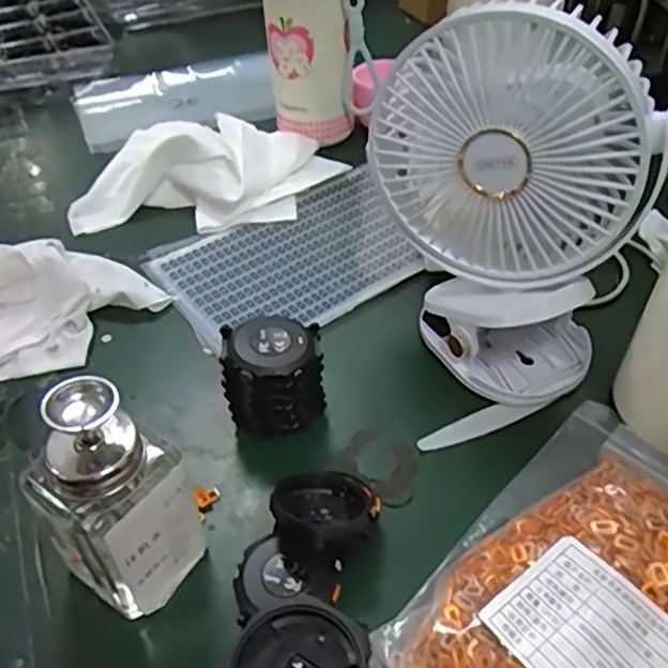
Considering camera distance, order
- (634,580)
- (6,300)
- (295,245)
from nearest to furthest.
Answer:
(634,580) → (6,300) → (295,245)

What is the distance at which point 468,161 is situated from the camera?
353 millimetres

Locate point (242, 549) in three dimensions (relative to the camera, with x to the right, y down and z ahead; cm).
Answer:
(-4.5, 10.6, 32.9)

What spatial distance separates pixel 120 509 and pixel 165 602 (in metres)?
0.073

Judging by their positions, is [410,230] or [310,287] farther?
[310,287]

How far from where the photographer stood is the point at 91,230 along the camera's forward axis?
52.7 cm

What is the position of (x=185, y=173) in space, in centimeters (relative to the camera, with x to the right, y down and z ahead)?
(-11.8, -12.8, 53.2)

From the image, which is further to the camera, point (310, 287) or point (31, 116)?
point (31, 116)

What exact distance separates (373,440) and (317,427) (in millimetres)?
34

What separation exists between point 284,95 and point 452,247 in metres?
0.264

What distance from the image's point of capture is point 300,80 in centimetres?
57.3

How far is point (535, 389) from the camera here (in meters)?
0.402

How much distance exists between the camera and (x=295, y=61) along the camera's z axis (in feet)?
1.855

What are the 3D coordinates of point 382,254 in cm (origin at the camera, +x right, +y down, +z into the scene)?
(3.6, -5.9, 49.4)

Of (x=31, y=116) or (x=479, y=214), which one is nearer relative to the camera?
(x=479, y=214)

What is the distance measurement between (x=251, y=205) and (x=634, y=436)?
0.315 m

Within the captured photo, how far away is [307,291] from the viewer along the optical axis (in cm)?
46.3

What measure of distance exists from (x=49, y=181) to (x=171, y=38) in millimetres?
391

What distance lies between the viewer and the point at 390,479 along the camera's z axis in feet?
1.193

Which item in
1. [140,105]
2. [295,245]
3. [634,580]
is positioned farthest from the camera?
[140,105]

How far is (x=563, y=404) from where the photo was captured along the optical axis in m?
0.399

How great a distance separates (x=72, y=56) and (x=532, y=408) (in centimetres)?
61.5

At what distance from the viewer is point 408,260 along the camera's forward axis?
48.4 centimetres
